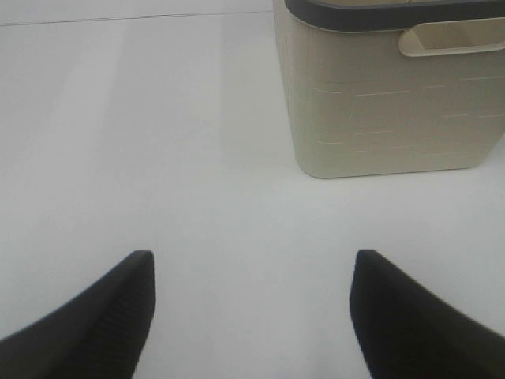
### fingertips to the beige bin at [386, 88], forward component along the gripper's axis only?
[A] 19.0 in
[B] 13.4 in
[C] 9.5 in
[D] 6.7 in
C

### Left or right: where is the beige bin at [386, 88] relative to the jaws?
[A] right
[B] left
A

